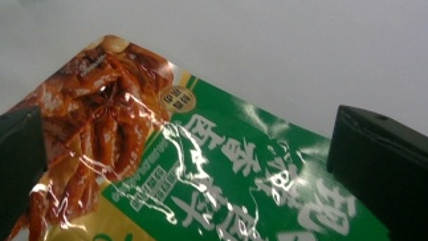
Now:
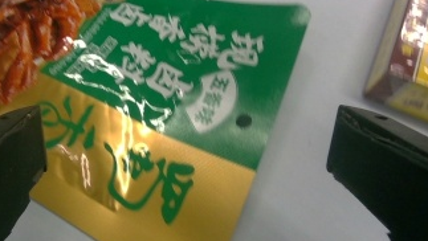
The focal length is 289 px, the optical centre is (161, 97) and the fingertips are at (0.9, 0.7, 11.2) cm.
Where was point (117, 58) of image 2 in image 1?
[185, 192]
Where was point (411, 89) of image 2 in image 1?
out of view
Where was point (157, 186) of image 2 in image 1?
out of view
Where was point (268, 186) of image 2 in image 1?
out of view
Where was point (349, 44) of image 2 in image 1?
out of view
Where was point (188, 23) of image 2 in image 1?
[265, 153]
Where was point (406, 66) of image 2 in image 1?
out of view
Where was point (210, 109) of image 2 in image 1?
out of view
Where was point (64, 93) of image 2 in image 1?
[126, 228]
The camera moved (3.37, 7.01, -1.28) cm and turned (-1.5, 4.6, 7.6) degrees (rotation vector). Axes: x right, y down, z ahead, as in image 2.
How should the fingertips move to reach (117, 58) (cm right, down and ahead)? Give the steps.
Same point in image 1: (185, 192)
Lens distortion: small
Corrected for the turn = (185, 192) rotated by (1.5, -4.6, -7.6) degrees = (173, 181)
Parallax in y = 181 − 58 = 123 px
Pixels from centre = 181 − 97 = 84 px
Depth = (focal length × move down − pixels from centre × move ahead) / parallax = (289 × 7.01 − 84 × (-1.28)) / 123 = (2025.89 − (-107.52)) / 123 = 2133.41 / 123 = 17.3 cm
Right of the camera = (x − centre x) × depth / focal length = (117 − 161) × 17.3 / 289 = -2.6 cm
Down from the camera = (y − centre y) × depth / focal length = (58 − 97) × 17.3 / 289 = -2.3 cm
From the fingertips = (right, down, depth) − fingertips = (-2.6, -2.3, 17.3) − (0.9, 0.7, 11.2) = (-3.5, -3.0, 6.1) cm
If I closed now, would that point be between the fingertips? no
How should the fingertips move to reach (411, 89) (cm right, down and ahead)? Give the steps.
Same point in image 1: out of view, so can't triangulate
Depth ≈ 14.4 cm
Right of the camera = (x − centre x) × depth / focal length = (411 − 161) × 14.4 / 289 = 12.5 cm
Down from the camera = (y − centre y) × depth / focal length = (89 − 97) × 14.4 / 289 = -0.4 cm
From the fingertips = (right, down, depth) − fingertips = (12.5, -0.4, 14.4) − (0.9, 0.7, 11.2) = (11.6, -1.1, 3.2) cm
If I closed now, would that point be between the fingertips? no
